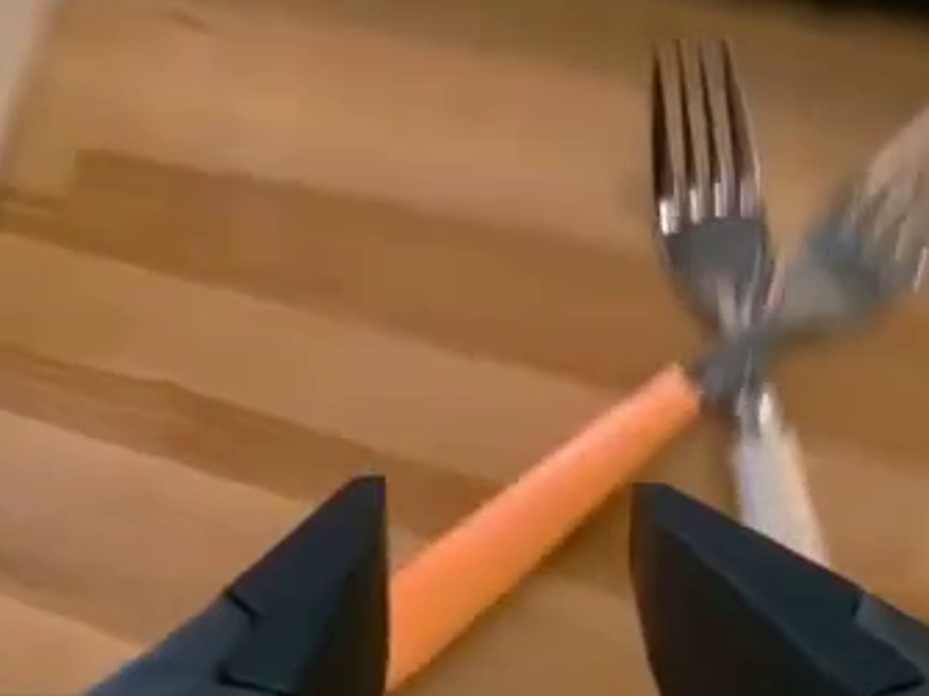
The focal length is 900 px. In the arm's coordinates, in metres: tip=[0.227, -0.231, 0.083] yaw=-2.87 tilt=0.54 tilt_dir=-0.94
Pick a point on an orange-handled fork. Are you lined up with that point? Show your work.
Orange-handled fork: at (611, 461)
Spot straight below the gripper: (579, 502)
Gap right in the picture ≈ 0.007 m
Gap up in the picture ≈ 0.010 m
Picture right, in the arm's axes = (cos(yaw), sin(yaw)) = (cos(-2.87), sin(-2.87)) = (-0.963, -0.268)
Picture up, in the arm's axes = (-sin(yaw), cos(yaw)) = (0.268, -0.963)
Move = gap right × picture right + gap up × picture up = 0.007 × (-0.963, -0.268) + 0.010 × (0.268, -0.963) = (-0.004, -0.012) m
Goal = tip + move = (0.227, -0.231) + (-0.004, -0.012) = (0.223, -0.243) m
Distance to move = √((-0.004)² + (-0.012)²) = 0.013 m
Lined up (within 0.02 m)? 0.013 < 0.02, so yes
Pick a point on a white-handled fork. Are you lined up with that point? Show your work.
White-handled fork: at (777, 489)
Spot straight below the gripper: (579, 502)
Gap right in the picture ≈ 0.043 m
Gap up in the picture ≈ 0.004 m
Picture right, in the arm's axes = (cos(yaw), sin(yaw)) = (cos(-2.87), sin(-2.87)) = (-0.963, -0.268)
Picture up, in the arm's axes = (-sin(yaw), cos(yaw)) = (0.268, -0.963)
Move = gap right × picture right + gap up × picture up = 0.043 × (-0.963, -0.268) + 0.004 × (0.268, -0.963) = (-0.040, -0.015) m
Goal = tip + move = (0.227, -0.231) + (-0.040, -0.015) = (0.187, -0.246) m
Distance to move = √((-0.040)² + (-0.015)²) = 0.043 m
Lined up (within 0.02 m)? 0.043 ≥ 0.02, so no
